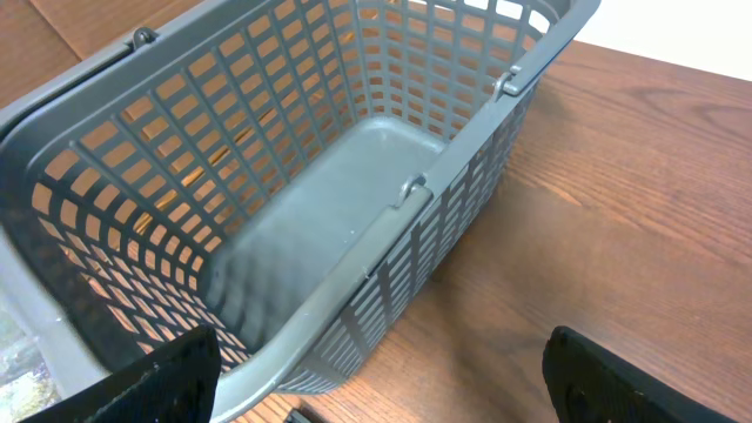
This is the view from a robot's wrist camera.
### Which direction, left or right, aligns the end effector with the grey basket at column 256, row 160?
Pretty sure it's left.

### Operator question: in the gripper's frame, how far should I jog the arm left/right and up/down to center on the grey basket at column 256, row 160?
It's 148 millimetres left and 75 millimetres down in the gripper's frame.

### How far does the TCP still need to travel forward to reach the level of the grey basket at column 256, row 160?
Estimated 371 millimetres.

